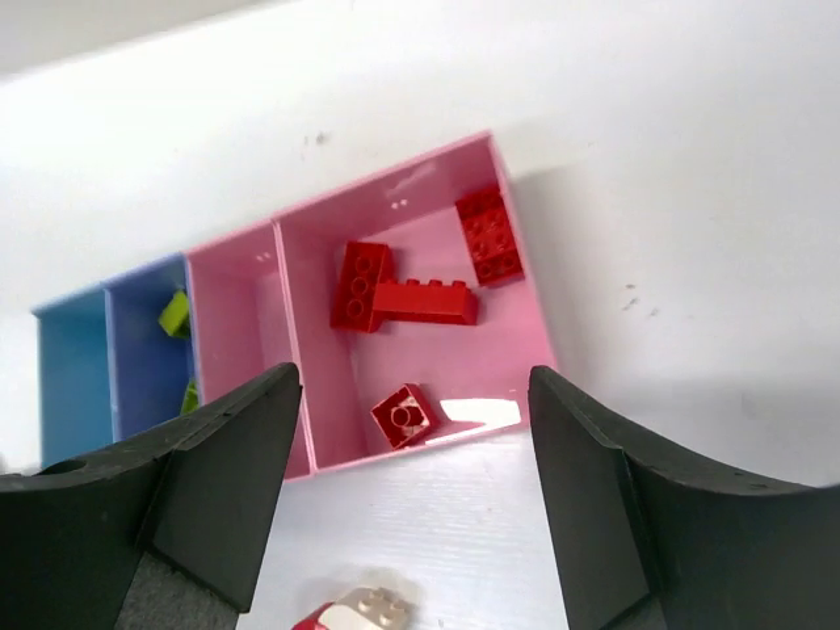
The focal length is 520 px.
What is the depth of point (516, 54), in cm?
37.7
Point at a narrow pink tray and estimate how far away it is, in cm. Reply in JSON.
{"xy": [264, 281], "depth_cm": 41.2}
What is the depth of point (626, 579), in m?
0.074
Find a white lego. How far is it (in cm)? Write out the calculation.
Position in the image: (365, 609)
Edge pixels: (327, 609), (408, 609)
Size in pixels = 408 - 327 = 81 px
Real size: about 5.3 cm
Depth = focal length * real size / size in pixels = 520 * 5.3 / 81 = 34.0 cm
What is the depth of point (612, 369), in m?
0.321
